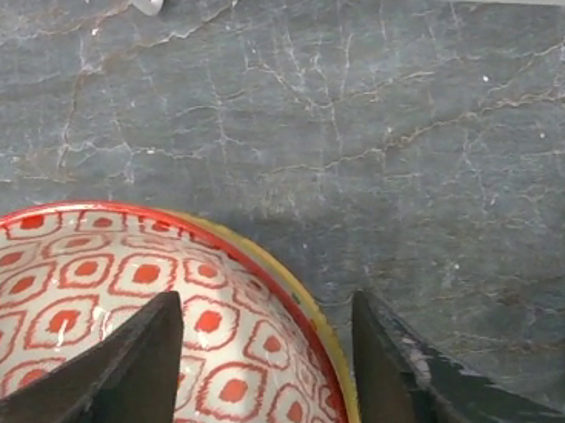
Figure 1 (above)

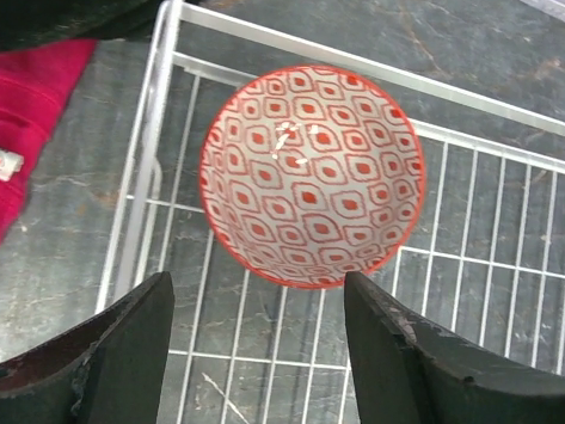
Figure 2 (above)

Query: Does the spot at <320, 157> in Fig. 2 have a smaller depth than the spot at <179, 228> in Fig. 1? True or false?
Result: false
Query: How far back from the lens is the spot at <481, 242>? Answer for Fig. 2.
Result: about 40.3 centimetres
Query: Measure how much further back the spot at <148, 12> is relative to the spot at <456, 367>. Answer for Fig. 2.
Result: about 19.7 centimetres
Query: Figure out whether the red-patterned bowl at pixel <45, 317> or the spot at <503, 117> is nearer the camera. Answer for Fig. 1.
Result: the red-patterned bowl at pixel <45, 317>
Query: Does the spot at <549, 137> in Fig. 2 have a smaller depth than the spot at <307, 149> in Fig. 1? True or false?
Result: false
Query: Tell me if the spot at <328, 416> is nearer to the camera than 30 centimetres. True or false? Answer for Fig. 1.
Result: true
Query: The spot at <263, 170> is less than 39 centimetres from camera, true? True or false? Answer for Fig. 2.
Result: true
